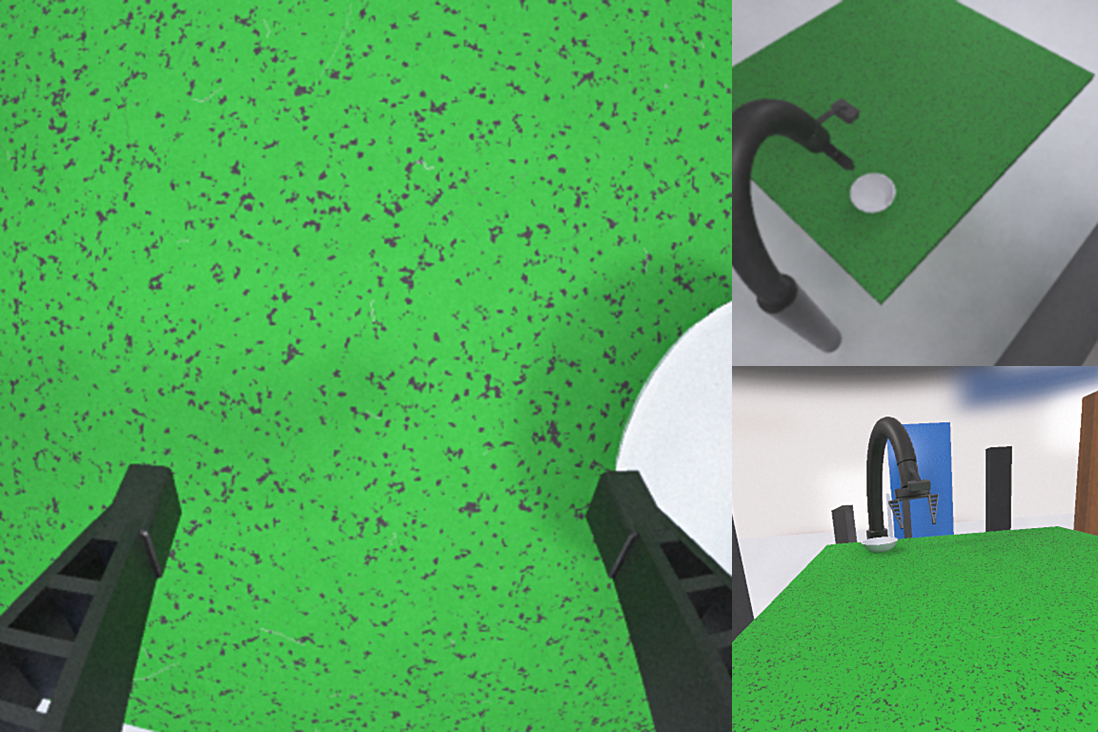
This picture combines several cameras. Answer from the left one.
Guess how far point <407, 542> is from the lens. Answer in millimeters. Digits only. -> 195
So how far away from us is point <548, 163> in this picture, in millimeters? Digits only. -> 167
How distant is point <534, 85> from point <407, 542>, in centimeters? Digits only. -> 16.2
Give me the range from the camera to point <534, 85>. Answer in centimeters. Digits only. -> 16.2
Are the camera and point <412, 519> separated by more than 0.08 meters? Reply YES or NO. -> YES
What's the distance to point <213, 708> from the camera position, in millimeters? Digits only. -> 217
